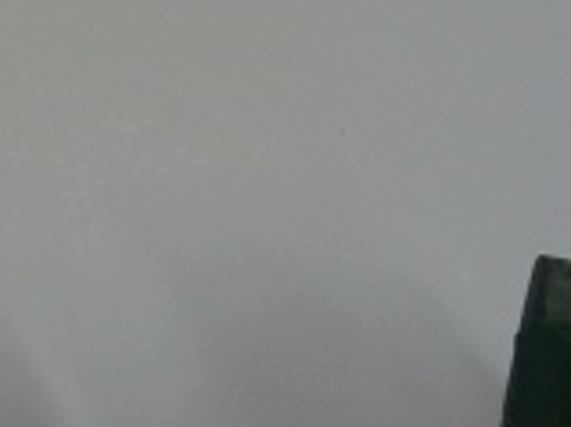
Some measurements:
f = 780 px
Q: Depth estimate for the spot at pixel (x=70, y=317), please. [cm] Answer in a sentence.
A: Seen from the camera, the spot at pixel (x=70, y=317) lies at a depth of 15.8 centimeters.
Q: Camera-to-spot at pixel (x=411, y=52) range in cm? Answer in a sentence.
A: Seen from the camera, the spot at pixel (x=411, y=52) lies at a depth of 22.2 centimeters.
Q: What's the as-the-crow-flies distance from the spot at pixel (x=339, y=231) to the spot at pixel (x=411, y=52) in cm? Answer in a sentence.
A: The distance of the spot at pixel (x=339, y=231) from the spot at pixel (x=411, y=52) is about 6.7 centimeters.
